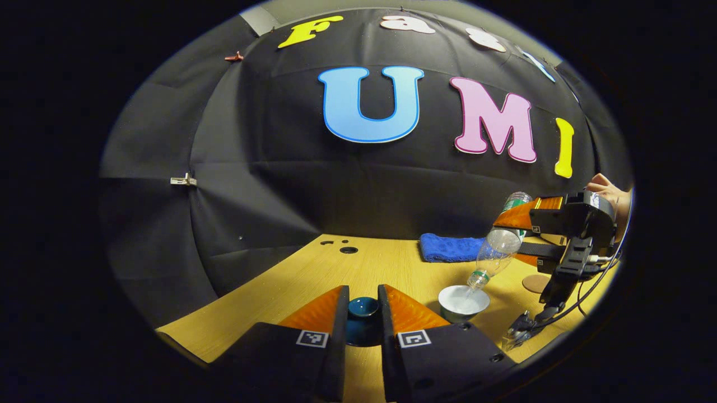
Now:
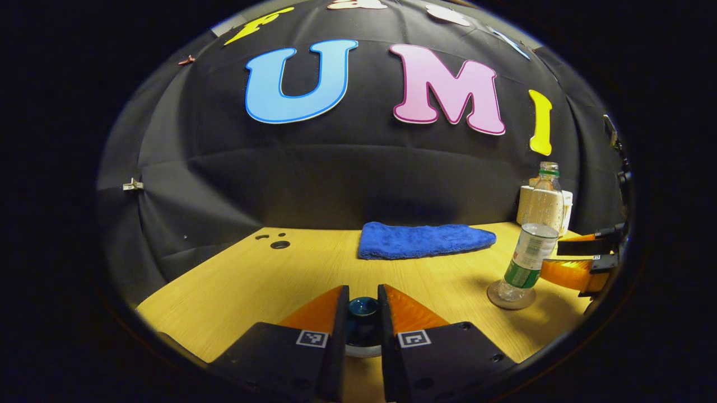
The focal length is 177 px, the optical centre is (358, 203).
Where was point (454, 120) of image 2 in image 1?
[498, 150]
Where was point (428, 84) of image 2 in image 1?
[480, 118]
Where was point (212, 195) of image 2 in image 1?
[274, 199]
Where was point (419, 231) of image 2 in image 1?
[466, 241]
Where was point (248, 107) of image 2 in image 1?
[328, 122]
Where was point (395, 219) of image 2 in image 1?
[446, 232]
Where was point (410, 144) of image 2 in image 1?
[465, 169]
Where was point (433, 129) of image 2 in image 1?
[483, 158]
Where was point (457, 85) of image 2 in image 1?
[502, 119]
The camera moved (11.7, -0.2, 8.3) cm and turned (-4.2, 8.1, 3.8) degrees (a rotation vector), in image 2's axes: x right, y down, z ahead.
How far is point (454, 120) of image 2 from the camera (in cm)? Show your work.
Match in image 1: (498, 150)
Lens distortion: too large to triangulate
Estimated depth ≈ 36.8 cm
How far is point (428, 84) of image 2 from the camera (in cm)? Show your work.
Match in image 1: (480, 118)
Lens distortion: too large to triangulate
Estimated depth ≈ 33.3 cm
